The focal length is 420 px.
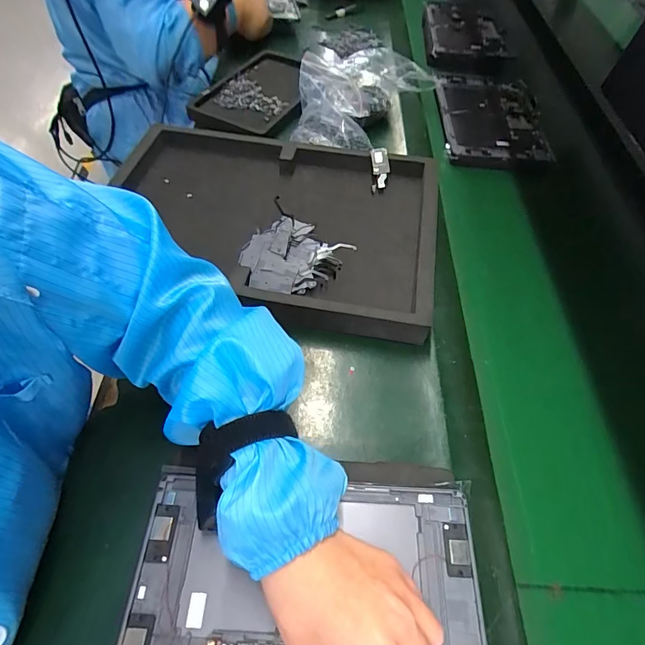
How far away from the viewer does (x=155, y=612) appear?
0.980 ft

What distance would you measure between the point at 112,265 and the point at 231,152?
39.2cm

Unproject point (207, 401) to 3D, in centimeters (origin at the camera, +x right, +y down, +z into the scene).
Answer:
(-7.6, 5.2, 27.2)

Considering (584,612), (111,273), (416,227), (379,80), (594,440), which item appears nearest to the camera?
(111,273)

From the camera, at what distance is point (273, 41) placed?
0.822 metres

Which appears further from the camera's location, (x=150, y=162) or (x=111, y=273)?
(x=150, y=162)

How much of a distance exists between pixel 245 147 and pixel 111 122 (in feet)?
1.606

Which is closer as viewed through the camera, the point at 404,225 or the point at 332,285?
the point at 332,285

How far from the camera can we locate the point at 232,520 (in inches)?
9.59

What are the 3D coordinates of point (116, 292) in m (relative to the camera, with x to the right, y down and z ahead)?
(-0.139, -0.020, 0.279)

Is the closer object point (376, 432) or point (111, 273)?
point (111, 273)

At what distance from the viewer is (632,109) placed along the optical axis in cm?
63.1

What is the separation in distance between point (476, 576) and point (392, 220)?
0.400 metres

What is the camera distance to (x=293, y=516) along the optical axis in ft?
0.789

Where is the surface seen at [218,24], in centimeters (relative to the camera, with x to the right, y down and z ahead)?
(-17.7, -50.6, 70.5)

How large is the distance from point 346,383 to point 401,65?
63.6 cm

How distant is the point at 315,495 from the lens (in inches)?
9.86

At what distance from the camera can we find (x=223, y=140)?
607mm

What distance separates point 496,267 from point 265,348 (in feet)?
1.257

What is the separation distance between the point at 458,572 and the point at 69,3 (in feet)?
3.251

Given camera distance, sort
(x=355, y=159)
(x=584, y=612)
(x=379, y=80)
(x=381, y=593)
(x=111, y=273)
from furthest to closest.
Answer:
(x=379, y=80) → (x=355, y=159) → (x=584, y=612) → (x=111, y=273) → (x=381, y=593)

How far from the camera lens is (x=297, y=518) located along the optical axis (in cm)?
24.2

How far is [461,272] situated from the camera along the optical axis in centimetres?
53.0
